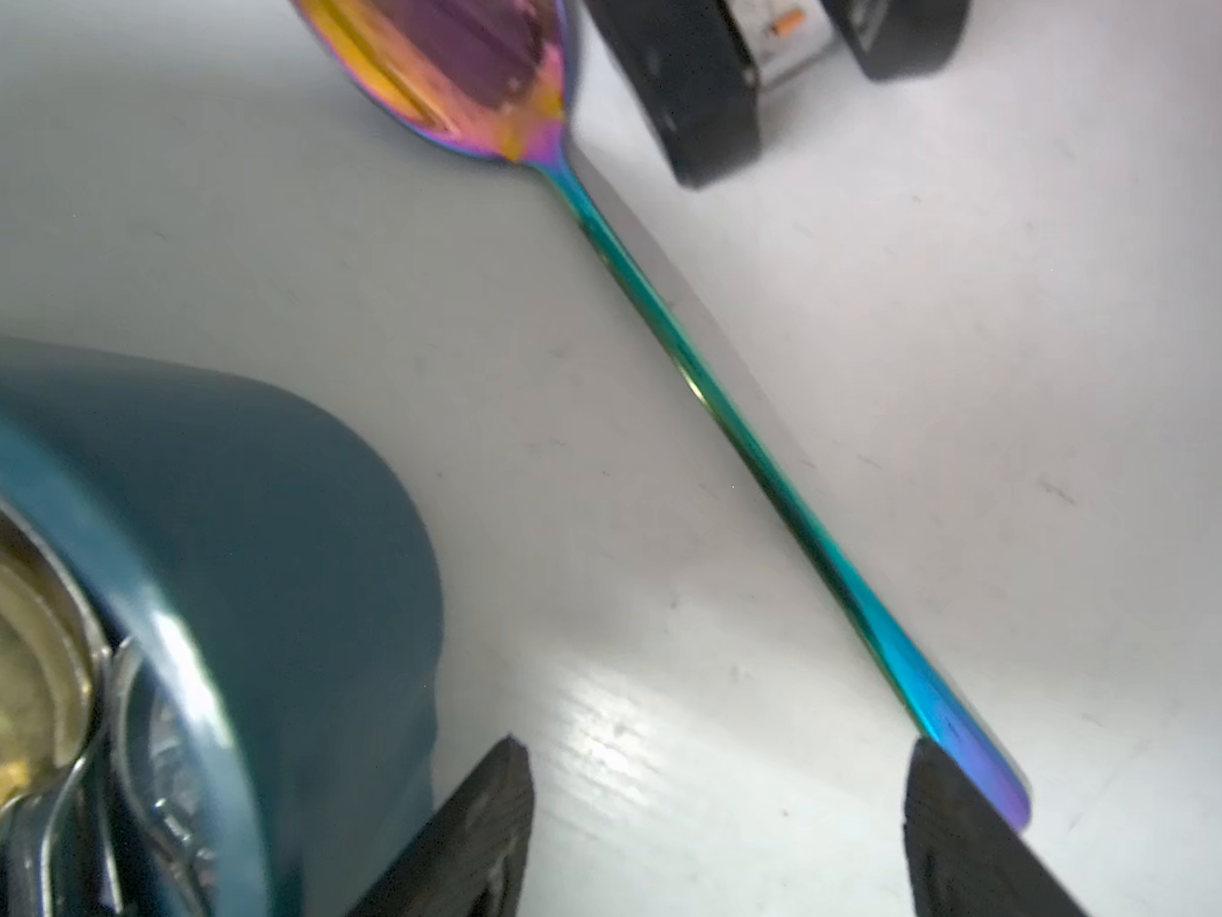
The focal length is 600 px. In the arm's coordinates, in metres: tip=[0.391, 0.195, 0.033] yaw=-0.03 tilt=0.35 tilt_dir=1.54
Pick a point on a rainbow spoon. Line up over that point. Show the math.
Rainbow spoon: pixel (759, 456)
Spot straight below the gripper: (699, 688)
Error right in the picture ≈ 0.011 m
Error up in the picture ≈ 0.044 m
Picture right, in the arm's axes = (cos(yaw), sin(yaw)) = (cos(-0.03), sin(-0.03)) = (1.000, -0.030)
Picture up, in the arm's axes = (-sin(yaw), cos(yaw)) = (0.030, 1.000)
Move = error right · picture right + error up · picture up = 0.011 · (1.000, -0.030) + 0.044 · (0.030, 1.000) = (0.012, 0.044) m
Goal = tip + move = (0.391, 0.195) + (0.012, 0.044) = (0.403, 0.239) m
Length of the move = √(0.012² + 0.044²) = 0.046 m
Already lined up (within 0.02 m)? 0.046 ≥ 0.02, so no
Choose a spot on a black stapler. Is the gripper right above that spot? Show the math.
Black stapler: pixel (656, 41)
Spot straight below the gripper: (699, 688)
Error right in the picture ≈ -0.007 m
Error up in the picture ≈ 0.102 m
Picture right, in the arm's axes = (cos(yaw), sin(yaw)) = (cos(-0.03), sin(-0.03)) = (1.000, -0.030)
Picture up, in the arm's axes = (-sin(yaw), cos(yaw)) = (0.030, 1.000)
Move = error right · picture right + error up · picture up = -0.007 · (1.000, -0.030) + 0.102 · (0.030, 1.000) = (-0.004, 0.102) m
Goal = tip + move = (0.391, 0.195) + (-0.004, 0.102) = (0.387, 0.297) m
Length of the move = √((-0.004)² + 0.102²) = 0.102 m
Lined up (within 0.02 m)? 0.102 ≥ 0.02, so no
